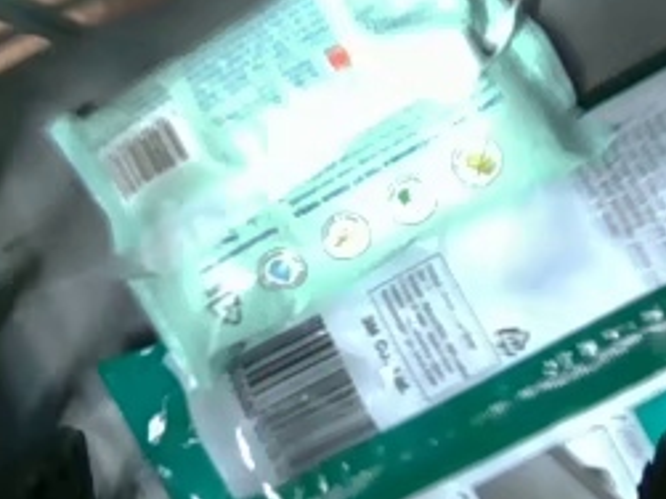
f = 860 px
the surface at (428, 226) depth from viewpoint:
22.2 centimeters
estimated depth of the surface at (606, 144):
22.6 centimeters
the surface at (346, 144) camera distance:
22.0 centimeters
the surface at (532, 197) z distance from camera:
22.9 centimeters
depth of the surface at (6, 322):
26.0 centimeters
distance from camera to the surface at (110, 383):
25.7 centimeters
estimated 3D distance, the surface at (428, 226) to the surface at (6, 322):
13.0 centimeters
